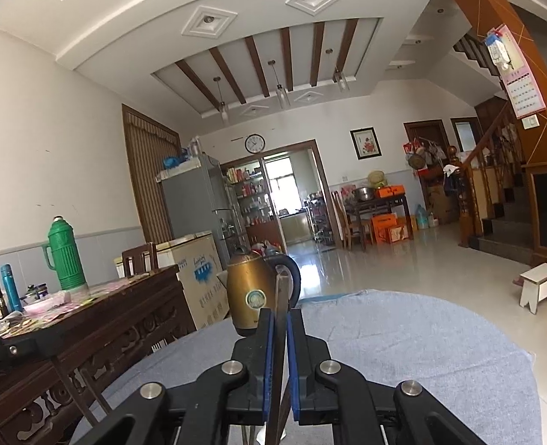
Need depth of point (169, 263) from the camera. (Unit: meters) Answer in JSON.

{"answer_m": 1.710}

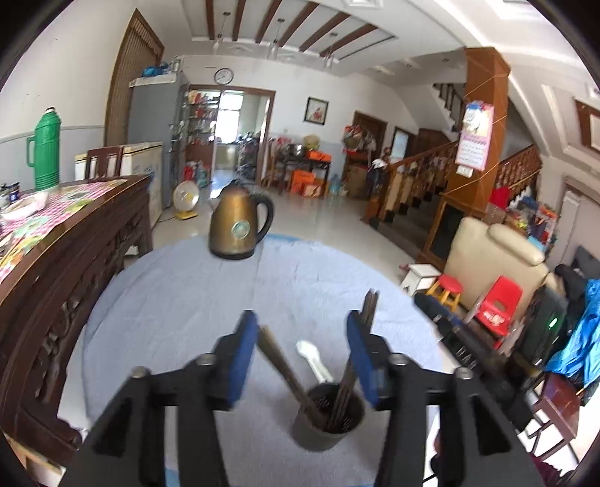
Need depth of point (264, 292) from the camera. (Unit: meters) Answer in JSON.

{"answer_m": 0.567}

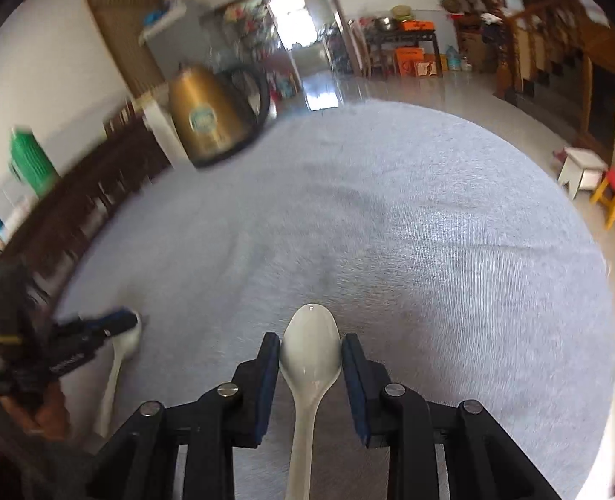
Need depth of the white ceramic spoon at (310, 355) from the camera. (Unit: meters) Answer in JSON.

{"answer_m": 0.121}

